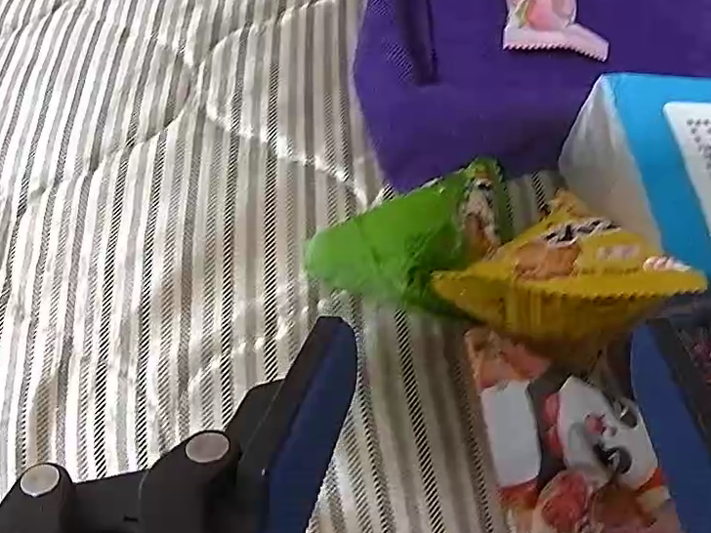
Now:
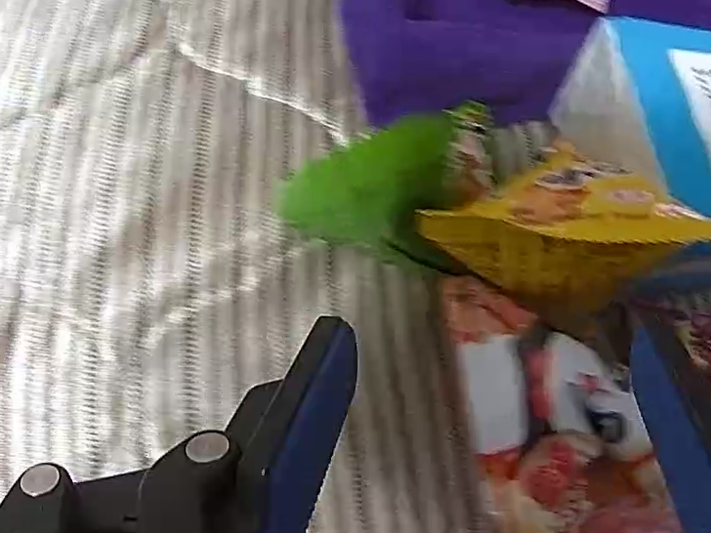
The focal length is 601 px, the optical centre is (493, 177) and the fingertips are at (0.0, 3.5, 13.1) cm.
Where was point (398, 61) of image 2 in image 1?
[410, 124]
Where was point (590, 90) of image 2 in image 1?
[590, 145]
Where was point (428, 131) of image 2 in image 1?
[439, 192]
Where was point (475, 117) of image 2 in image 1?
[482, 174]
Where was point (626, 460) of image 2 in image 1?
[633, 486]
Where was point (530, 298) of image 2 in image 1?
[539, 346]
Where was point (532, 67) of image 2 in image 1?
[539, 120]
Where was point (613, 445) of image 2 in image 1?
[620, 474]
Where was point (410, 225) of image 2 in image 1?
[425, 281]
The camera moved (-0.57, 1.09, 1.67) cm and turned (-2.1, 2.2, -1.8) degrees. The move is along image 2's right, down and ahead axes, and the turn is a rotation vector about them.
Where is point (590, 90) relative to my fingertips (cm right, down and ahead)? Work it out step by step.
Match in image 1: (590, 145)
Lens distortion: small
With the camera's turn undone = (590, 145) rotated by (2.1, -2.2, 1.8) degrees = (568, 126)
Parallax in y = 126 − 90 = 36 px
Pixels from centre = 126 − 177 = -51 px
Depth = (focal length × move down − pixels from centre × move ahead) / parallax = (601 × 1.09 − (-51) × 1.67) / 36 = (655.09 − (-85.17)) / 36 = 740.26 / 36 = 20.6 cm
Right of the camera = (x − centre x) × depth / focal length = (590 − 493) × 20.6 / 601 = 3.3 cm
Down from the camera = (y − centre y) × depth / focal length = (90 − 177) × 20.6 / 601 = -3.0 cm
From the fingertips = (right, down, depth) − fingertips = (3.3, -3.0, 20.6) − (0.0, 3.5, 13.1) = (3.3, -6.5, 7.5) cm
Between the fingers? no
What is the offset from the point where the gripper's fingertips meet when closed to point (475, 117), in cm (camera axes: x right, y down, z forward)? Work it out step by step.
Match in image 1: (482, 174)
Lens distortion: small
With the camera's turn undone = (482, 174) rotated by (2.1, -2.2, 1.8) degrees = (459, 151)
Parallax in y = 151 − 117 = 34 px
Pixels from centre = 151 − 177 = -26 px
Depth = (focal length × move down − pixels from centre × move ahead) / parallax = (601 × 1.09 − (-26) × 1.67) / 34 = (655.09 − (-43.42)) / 34 = 698.51 / 34 = 20.5 cm
Right of the camera = (x − centre x) × depth / focal length = (475 − 493) × 20.5 / 601 = -0.6 cm
Down from the camera = (y − centre y) × depth / focal length = (117 − 177) × 20.5 / 601 = -2.0 cm
From the fingertips = (right, down, depth) − fingertips = (-0.6, -2.0, 20.5) − (0.0, 3.5, 13.1) = (-0.6, -5.5, 7.4) cm
Between the fingers? no
